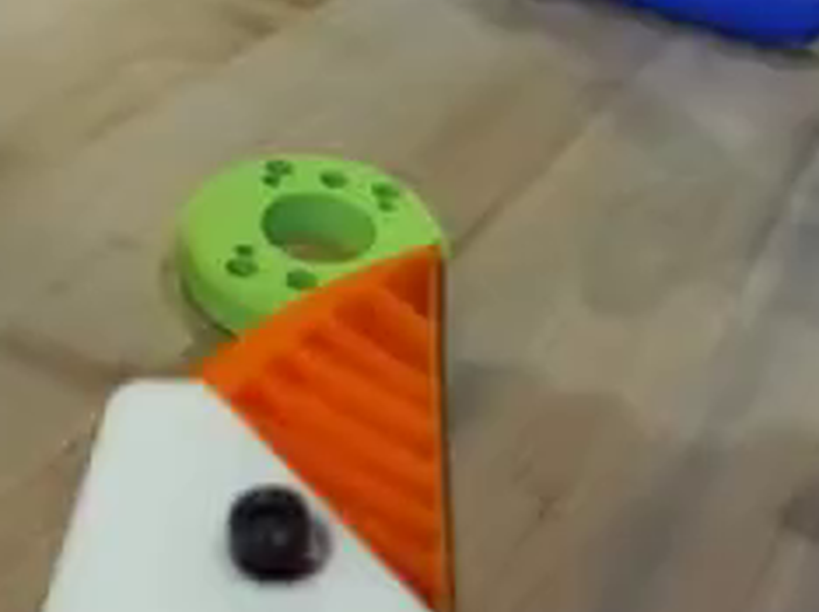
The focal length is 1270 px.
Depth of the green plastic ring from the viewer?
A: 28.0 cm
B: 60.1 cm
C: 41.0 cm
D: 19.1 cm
C
